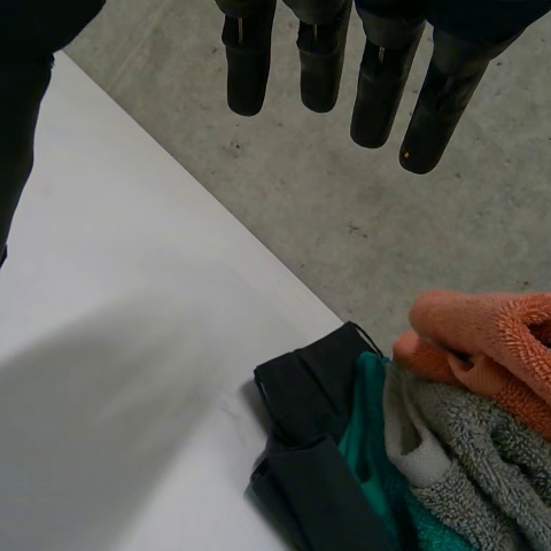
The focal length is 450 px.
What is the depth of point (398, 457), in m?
0.23
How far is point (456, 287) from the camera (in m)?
0.61
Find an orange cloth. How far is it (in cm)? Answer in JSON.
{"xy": [541, 367], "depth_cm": 19.4}
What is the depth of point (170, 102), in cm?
66.2
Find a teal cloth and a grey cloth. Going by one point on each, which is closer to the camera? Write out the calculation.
Teal cloth: pixel (413, 528), depth ≈ 23.8 cm
Grey cloth: pixel (521, 473), depth ≈ 21.0 cm
Compare the depths: 21.0 < 23.8
Closer to the camera: grey cloth
